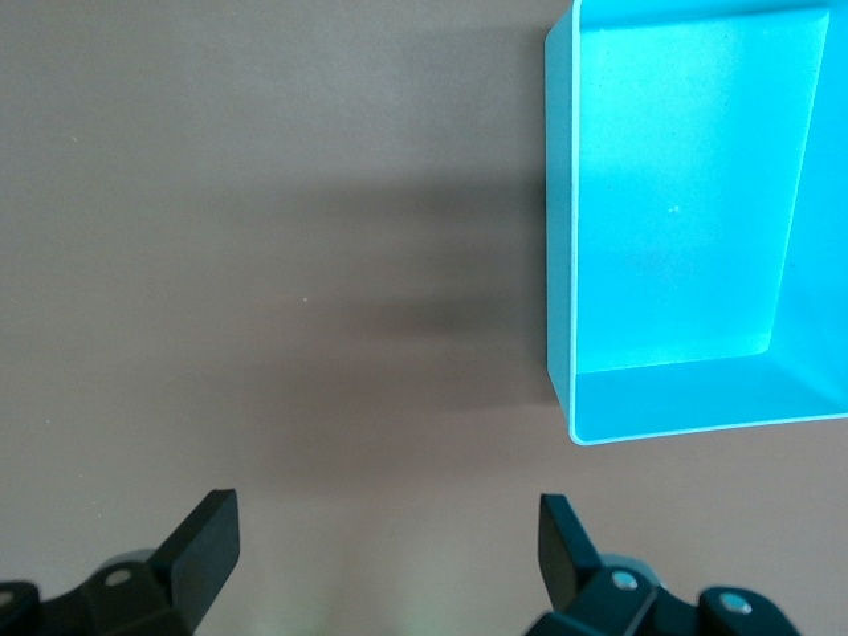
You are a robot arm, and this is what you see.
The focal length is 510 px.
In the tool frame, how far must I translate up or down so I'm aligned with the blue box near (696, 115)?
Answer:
up by 19.8 centimeters
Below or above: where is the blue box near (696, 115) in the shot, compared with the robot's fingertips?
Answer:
above
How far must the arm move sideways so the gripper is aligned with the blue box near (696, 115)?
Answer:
right by 23.6 centimeters
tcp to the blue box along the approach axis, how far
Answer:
roughly 28.0 centimeters
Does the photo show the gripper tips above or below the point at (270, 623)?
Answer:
above
